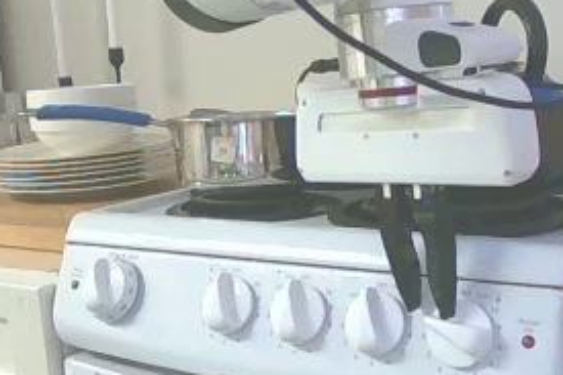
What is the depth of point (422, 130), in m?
0.566
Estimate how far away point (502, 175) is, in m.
0.528
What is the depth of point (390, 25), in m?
0.548
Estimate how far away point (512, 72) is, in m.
0.547
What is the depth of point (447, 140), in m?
0.553
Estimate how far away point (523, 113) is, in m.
0.533
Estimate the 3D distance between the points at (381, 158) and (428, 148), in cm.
4.3
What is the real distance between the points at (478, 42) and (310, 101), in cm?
16.2
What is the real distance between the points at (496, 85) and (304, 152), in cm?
18.4
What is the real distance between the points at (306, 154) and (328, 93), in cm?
5.7
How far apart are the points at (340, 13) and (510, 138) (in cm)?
15.5
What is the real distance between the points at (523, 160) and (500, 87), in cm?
5.0
